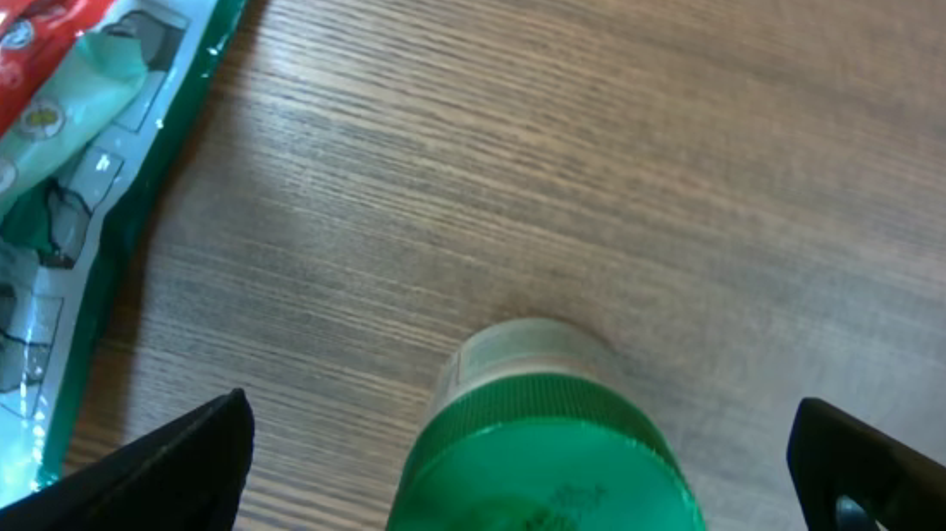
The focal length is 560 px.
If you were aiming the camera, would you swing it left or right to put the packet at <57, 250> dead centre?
Left.
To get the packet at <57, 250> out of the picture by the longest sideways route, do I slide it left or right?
Right.
